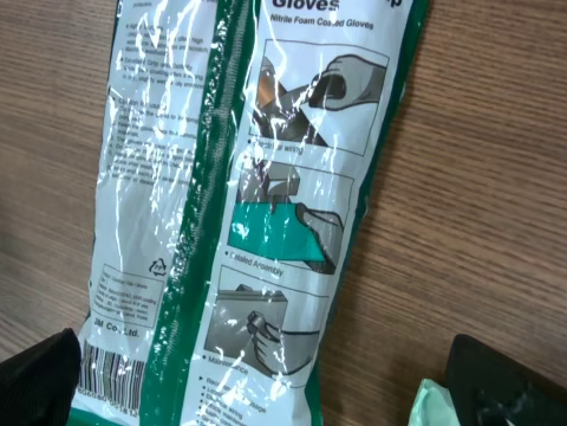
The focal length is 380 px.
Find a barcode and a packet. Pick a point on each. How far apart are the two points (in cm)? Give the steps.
Barcode: pixel (110, 372), depth ≈ 18.4 cm
Packet: pixel (312, 57), depth ≈ 15.0 cm
Offset across the image ≈ 16.6 cm
Depth offset = 18.4 - 15.0 = 3.4 cm
Total distance = sqrt(offset across the image^2 + depth offset^2) = sqrt(16.6^2 + 3.4^2) = 16.9 cm
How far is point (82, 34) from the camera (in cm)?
20.1
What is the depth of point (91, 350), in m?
0.186
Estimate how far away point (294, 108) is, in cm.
15.2
